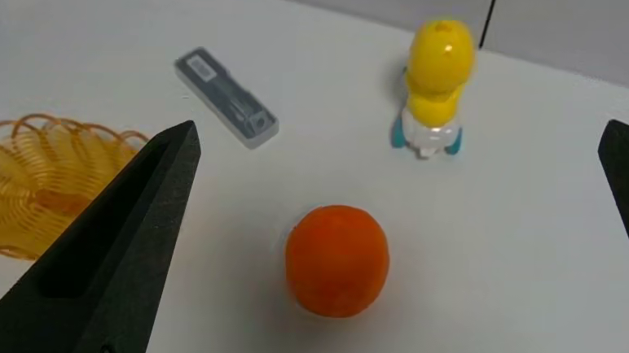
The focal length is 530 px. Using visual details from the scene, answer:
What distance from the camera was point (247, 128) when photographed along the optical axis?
46.2cm

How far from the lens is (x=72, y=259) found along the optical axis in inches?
3.33

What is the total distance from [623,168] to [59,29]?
23.48 inches

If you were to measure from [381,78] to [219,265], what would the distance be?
9.20 inches

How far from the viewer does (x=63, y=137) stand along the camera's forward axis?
44.6 cm

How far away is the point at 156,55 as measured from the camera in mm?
546

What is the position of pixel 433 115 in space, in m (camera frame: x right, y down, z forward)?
(0.095, -0.049, 0.412)

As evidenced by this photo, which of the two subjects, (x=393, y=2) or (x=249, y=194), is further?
(x=393, y=2)

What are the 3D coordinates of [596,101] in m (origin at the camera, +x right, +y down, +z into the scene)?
(0.267, -0.071, 0.478)

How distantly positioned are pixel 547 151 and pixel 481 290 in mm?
147

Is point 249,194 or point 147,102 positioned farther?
point 147,102

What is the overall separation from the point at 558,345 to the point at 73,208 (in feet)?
1.25

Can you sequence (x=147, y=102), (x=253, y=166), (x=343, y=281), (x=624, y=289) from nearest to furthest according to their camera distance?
(x=343, y=281)
(x=624, y=289)
(x=253, y=166)
(x=147, y=102)

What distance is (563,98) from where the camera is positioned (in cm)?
48.3

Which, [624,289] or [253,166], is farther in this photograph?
[253,166]

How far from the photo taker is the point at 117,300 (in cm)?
8.1

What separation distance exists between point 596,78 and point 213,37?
0.39 metres

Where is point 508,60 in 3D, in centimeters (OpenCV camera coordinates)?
(19.4, -11.6, 51.0)

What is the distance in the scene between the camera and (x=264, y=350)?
0.38 metres

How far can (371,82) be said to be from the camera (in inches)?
20.00

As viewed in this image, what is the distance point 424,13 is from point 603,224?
259mm

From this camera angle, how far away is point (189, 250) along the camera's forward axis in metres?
0.43

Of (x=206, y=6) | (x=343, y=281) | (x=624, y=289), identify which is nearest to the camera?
(x=343, y=281)
